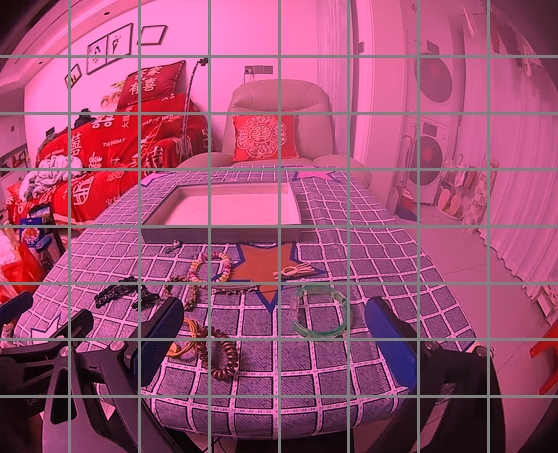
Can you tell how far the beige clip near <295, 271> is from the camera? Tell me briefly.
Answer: Estimated at 11.5 inches.
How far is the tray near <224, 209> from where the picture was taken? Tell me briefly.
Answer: It's 18.2 inches away.
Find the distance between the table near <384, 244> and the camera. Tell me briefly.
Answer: It's 14.4 inches away.
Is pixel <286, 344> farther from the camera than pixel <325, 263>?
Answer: no
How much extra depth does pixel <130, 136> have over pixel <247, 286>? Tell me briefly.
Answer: By about 46.5 inches.
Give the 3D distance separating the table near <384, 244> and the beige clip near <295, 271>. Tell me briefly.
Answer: Around 7.7 inches.
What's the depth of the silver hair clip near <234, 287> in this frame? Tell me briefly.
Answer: Around 10.8 inches.
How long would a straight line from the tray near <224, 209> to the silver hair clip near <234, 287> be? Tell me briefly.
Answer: Somewhere around 9.2 inches.
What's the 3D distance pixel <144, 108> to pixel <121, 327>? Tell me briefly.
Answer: About 78.7 inches, straight-line.
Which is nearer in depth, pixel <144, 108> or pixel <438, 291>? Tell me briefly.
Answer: It looks like pixel <438, 291> is nearer.
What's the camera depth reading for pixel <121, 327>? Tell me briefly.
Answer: About 8.3 inches from the camera.
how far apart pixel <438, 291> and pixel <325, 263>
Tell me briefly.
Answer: About 7.7 inches apart.
